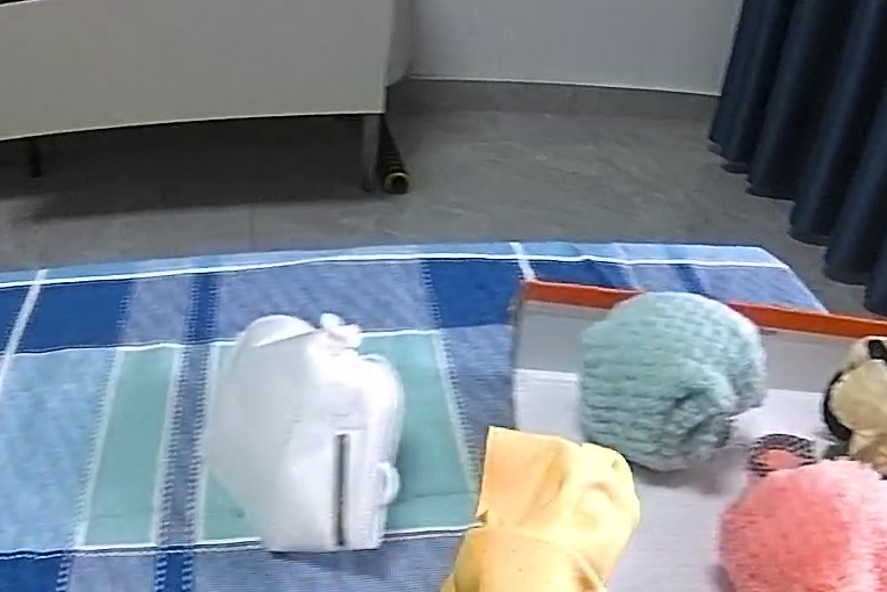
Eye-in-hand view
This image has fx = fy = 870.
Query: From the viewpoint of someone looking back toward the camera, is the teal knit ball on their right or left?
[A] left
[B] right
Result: A
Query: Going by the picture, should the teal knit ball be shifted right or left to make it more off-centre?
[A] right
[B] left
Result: A
